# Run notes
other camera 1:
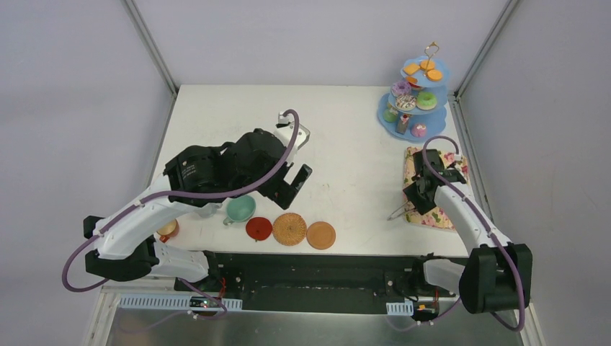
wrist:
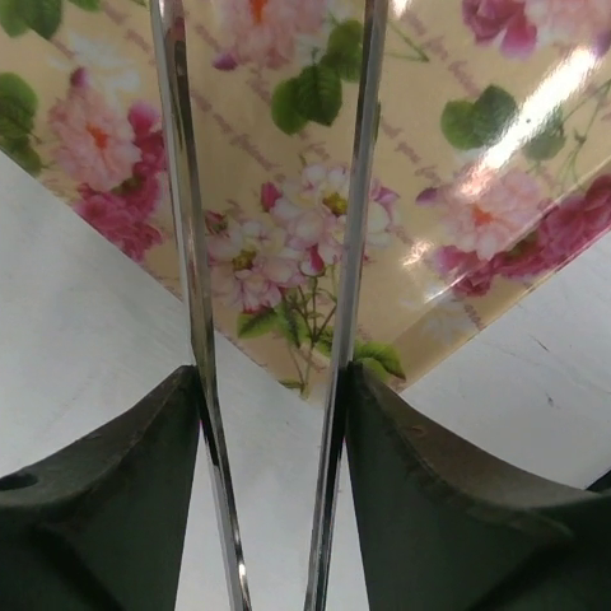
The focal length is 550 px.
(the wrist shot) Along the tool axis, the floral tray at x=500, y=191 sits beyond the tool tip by 5.6 cm.
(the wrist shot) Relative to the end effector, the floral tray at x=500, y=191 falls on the right.
